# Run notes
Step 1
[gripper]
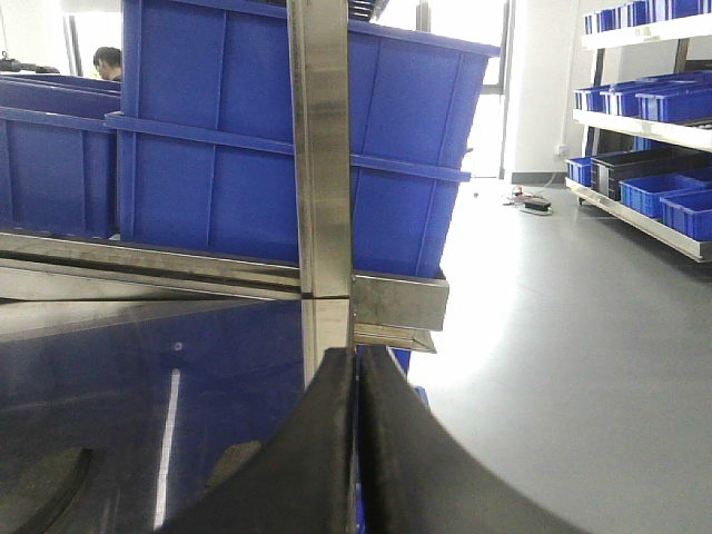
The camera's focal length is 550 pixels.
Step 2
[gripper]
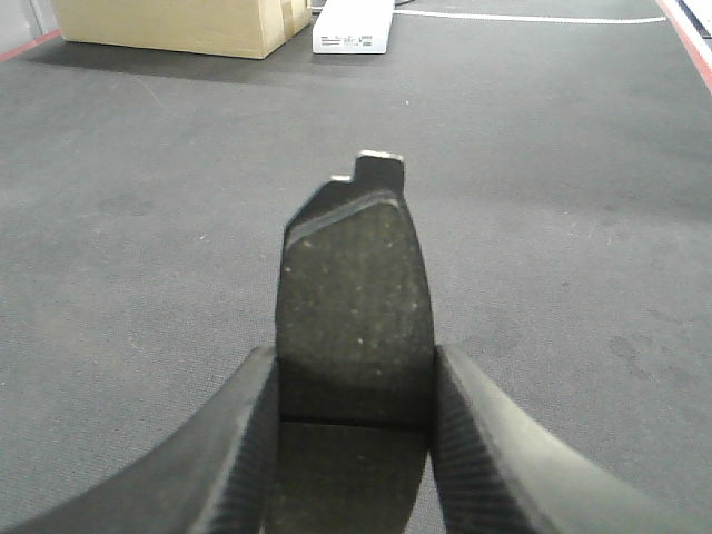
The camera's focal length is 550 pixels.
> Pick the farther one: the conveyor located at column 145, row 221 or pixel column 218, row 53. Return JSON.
{"result": "pixel column 218, row 53"}
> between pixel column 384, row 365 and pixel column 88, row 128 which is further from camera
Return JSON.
{"result": "pixel column 88, row 128"}
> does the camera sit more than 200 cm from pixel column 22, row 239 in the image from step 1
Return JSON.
{"result": false}
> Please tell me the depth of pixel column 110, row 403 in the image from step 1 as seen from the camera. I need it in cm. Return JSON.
{"result_cm": 45.7}
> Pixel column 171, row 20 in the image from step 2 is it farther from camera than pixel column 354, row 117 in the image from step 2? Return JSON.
{"result": true}
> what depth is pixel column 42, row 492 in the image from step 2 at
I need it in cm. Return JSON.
{"result_cm": 37.1}
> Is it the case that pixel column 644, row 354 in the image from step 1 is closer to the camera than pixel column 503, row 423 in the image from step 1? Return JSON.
{"result": false}
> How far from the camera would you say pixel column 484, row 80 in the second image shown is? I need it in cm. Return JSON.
{"result_cm": 91.5}
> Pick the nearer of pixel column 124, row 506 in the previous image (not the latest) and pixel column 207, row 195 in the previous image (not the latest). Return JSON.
{"result": "pixel column 124, row 506 in the previous image (not the latest)"}
